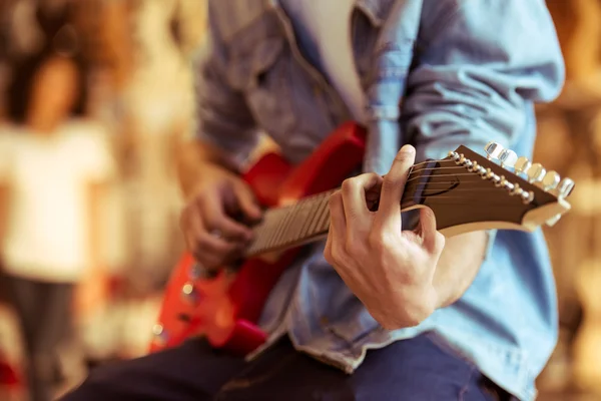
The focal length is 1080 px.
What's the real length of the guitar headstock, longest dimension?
0.20 metres
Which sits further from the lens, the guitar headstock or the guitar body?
the guitar body
